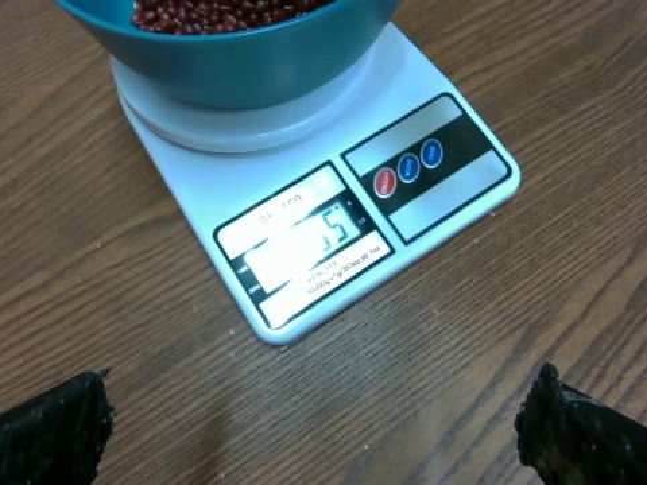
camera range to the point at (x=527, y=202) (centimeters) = 22.6
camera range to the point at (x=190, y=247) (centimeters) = 22.6
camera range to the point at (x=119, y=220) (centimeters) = 23.4
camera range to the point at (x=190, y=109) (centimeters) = 20.9
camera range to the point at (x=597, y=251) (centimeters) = 21.5
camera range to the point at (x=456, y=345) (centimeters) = 20.2
